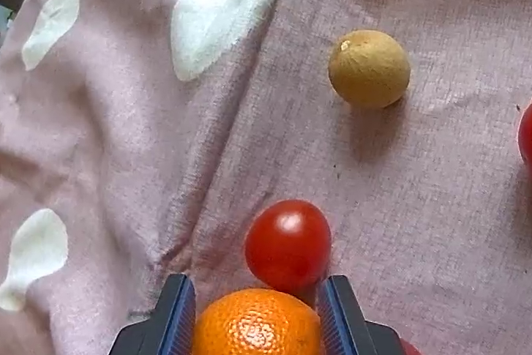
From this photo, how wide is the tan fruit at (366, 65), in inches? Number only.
1.0

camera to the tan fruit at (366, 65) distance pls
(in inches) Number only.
5.3

